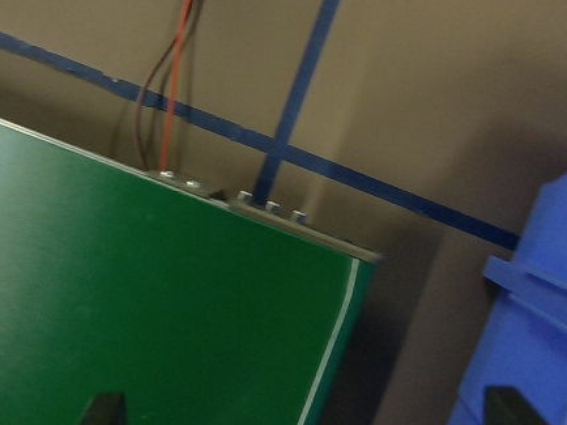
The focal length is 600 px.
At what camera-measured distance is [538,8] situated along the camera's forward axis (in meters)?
0.352

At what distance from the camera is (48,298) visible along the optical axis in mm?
300

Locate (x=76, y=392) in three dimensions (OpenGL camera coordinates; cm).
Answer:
(-10.3, -9.0, -30.3)

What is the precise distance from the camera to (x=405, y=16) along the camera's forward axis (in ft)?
1.157

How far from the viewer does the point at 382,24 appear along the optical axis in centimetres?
35.3

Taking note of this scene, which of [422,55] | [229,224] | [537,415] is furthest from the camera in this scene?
[422,55]

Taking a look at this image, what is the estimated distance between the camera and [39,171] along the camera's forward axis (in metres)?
0.295

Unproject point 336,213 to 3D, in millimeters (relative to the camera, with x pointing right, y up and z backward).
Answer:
(32, -1, -365)

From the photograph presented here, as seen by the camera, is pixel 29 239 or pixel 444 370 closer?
pixel 29 239

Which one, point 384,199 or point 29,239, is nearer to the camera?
point 29,239

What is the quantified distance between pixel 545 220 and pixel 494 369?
0.281ft

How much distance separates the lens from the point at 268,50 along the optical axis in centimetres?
35.5

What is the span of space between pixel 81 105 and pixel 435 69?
21.3cm

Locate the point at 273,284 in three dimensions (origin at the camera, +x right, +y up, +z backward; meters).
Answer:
(-0.005, -0.035, -0.300)

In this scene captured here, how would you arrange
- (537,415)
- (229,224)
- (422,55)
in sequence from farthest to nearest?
(422,55) → (229,224) → (537,415)

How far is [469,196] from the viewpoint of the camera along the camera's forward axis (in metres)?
0.363

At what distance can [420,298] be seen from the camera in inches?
14.54

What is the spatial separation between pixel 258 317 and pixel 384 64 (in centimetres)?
16.6

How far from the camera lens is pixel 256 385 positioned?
30.4 centimetres

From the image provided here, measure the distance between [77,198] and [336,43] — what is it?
0.173 meters

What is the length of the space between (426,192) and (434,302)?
0.066 metres

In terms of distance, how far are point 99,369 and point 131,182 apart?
9.5cm
